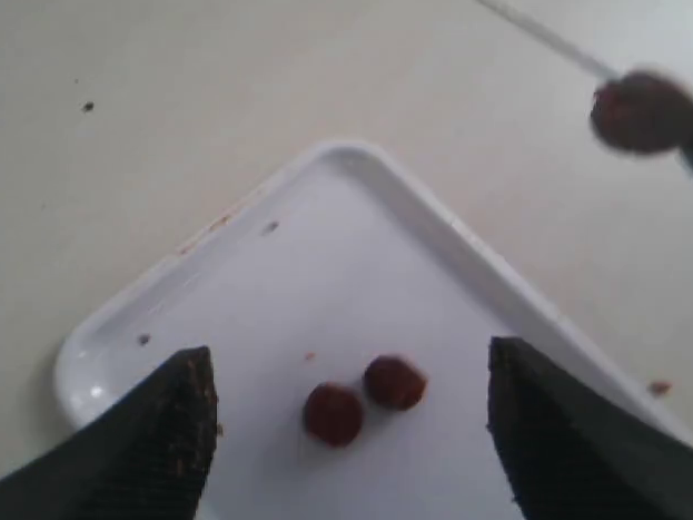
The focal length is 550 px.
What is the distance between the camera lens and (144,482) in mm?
84

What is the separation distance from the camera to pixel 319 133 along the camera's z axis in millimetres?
296

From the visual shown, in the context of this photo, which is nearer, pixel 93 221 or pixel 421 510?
pixel 421 510

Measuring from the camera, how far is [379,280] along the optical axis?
27.4 cm

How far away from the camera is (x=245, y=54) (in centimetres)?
30.6

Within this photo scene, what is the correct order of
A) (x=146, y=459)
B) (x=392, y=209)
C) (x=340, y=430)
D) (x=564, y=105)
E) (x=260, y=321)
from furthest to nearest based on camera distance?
1. (x=564, y=105)
2. (x=392, y=209)
3. (x=260, y=321)
4. (x=340, y=430)
5. (x=146, y=459)

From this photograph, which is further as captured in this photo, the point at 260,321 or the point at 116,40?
the point at 116,40

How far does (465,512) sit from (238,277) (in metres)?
0.15

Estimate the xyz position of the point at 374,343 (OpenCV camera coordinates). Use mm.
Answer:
(13, 40, 265)

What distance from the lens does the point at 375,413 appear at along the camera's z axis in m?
0.26

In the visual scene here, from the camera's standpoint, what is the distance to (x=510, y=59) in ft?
1.06

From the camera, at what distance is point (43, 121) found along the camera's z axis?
28.3 cm

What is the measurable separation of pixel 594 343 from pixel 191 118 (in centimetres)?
23.6

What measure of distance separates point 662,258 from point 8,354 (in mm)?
324

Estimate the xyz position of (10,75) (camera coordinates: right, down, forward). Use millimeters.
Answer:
(-178, -98, 288)

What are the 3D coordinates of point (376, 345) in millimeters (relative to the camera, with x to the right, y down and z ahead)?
(14, 41, 265)

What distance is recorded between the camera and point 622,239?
0.29 meters

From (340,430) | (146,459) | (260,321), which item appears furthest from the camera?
(260,321)

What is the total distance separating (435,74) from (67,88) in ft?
0.66

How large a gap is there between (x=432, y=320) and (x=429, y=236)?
4.3cm

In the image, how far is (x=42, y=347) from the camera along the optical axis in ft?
0.84

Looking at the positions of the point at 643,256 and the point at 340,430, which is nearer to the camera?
the point at 340,430

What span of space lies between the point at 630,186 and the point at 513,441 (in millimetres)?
243
